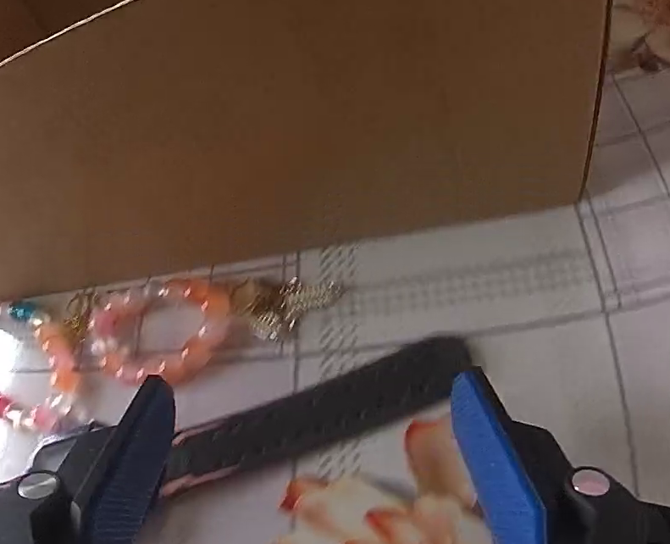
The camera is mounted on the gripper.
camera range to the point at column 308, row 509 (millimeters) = 142
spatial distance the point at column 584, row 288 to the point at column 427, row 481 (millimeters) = 75
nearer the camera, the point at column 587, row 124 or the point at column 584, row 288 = point at column 587, row 124
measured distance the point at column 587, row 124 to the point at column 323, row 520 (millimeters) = 134
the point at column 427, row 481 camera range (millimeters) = 137
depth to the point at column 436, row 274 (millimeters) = 167
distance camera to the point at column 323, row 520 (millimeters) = 139
